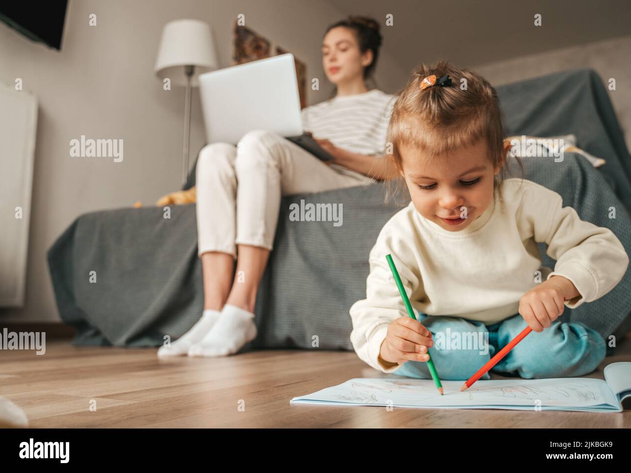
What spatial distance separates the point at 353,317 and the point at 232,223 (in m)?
0.59

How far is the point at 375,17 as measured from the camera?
418 centimetres

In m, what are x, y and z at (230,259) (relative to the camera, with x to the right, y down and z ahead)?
(-0.21, 0.06, 1.36)

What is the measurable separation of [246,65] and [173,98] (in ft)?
4.82

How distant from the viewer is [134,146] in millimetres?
2516

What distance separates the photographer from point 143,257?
1642mm

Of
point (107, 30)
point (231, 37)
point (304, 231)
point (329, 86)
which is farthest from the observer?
point (329, 86)

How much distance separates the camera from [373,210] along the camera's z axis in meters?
1.29

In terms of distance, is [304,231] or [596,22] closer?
[304,231]

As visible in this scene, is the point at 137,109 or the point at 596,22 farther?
the point at 596,22

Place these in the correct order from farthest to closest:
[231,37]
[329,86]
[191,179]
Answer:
[329,86], [231,37], [191,179]

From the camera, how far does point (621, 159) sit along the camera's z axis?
5.62 ft

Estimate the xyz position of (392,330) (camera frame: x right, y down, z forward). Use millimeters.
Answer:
(99, 121, 712)

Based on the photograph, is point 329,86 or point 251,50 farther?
point 329,86

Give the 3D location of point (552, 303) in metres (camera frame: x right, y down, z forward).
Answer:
(0.29, 0.08, 0.67)

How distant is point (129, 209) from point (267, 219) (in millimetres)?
610

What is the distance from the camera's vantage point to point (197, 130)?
288 centimetres

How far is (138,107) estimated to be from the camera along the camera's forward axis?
254 centimetres

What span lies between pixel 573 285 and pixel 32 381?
0.81 m

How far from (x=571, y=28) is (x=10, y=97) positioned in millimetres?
4109

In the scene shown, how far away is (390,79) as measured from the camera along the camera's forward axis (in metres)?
4.73

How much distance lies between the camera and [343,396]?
2.14ft

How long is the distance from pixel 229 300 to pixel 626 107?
14.6 feet
